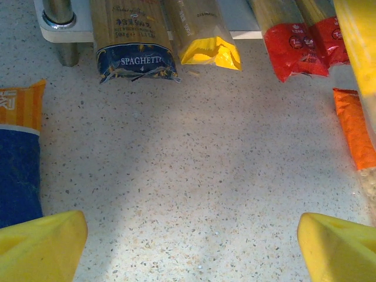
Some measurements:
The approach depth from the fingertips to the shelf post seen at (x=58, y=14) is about 180 millimeters.
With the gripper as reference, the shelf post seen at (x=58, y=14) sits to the left.
